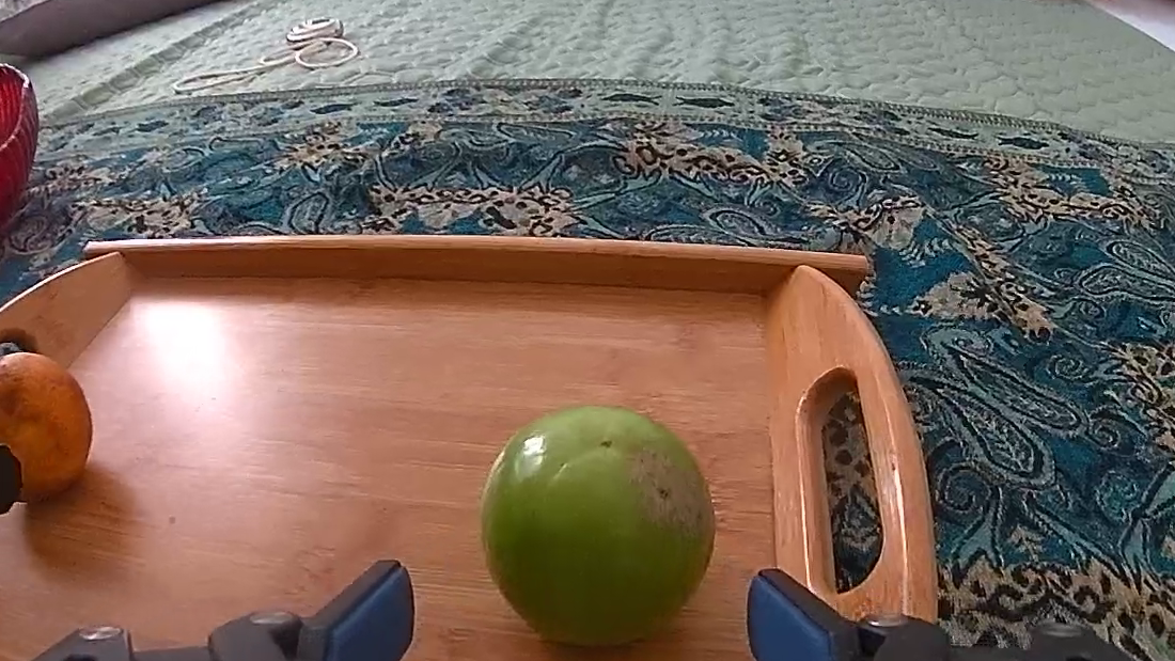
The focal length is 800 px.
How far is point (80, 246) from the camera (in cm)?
40.3
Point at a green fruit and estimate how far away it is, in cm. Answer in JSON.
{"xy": [598, 524], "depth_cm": 17.3}
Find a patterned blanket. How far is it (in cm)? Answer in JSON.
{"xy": [1127, 367], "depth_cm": 27.8}
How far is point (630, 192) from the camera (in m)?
0.41
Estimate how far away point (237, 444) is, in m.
0.26
